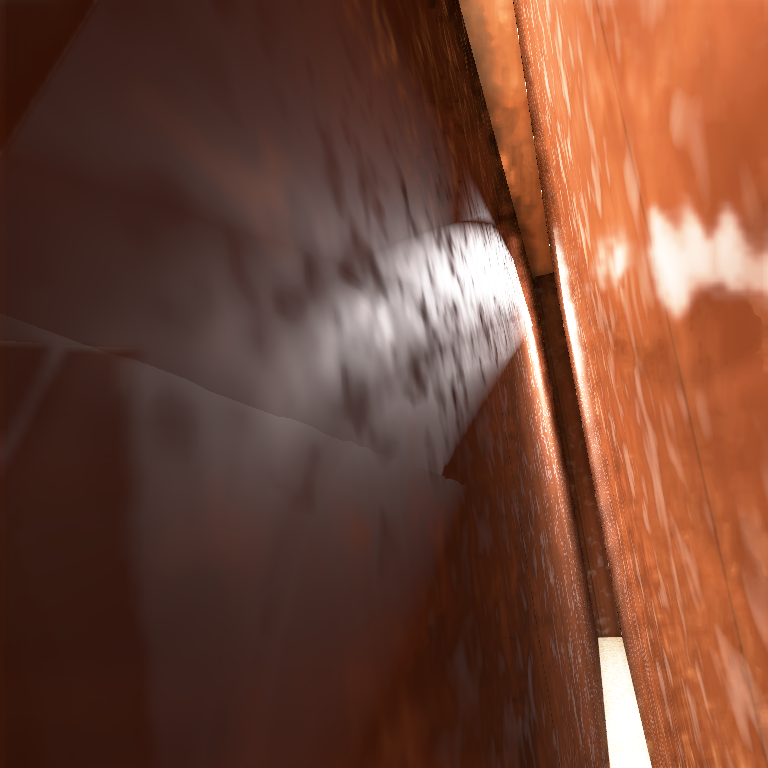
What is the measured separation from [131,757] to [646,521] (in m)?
0.544

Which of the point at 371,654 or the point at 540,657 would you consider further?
the point at 540,657

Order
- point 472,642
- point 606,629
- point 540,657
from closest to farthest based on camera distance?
1. point 472,642
2. point 540,657
3. point 606,629

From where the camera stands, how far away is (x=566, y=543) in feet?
6.919

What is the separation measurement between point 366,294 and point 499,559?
1.366 ft

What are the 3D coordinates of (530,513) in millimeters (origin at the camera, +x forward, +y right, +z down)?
(1054, 281, 248)

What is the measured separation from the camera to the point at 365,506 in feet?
0.937

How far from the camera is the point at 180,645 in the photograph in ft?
0.483

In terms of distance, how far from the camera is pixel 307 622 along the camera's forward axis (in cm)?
21.1

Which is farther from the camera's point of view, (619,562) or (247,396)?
(619,562)

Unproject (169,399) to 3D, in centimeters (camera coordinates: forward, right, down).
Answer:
(16.0, -6.2, 0.5)

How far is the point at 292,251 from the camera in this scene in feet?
0.841

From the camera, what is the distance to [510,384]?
1.128 m

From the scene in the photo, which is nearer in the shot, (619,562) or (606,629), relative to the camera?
(619,562)

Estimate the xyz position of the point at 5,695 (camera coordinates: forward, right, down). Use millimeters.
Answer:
(103, -71, 59)

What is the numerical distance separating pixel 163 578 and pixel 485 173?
1.534 meters

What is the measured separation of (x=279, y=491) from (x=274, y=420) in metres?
0.027

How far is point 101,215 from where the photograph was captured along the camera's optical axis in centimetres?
14.8

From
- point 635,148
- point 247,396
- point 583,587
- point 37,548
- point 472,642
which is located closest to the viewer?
point 37,548

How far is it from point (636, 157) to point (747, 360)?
0.493ft

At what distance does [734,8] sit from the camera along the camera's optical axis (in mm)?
127

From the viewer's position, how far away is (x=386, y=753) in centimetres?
25.7

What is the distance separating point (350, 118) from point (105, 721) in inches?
14.58
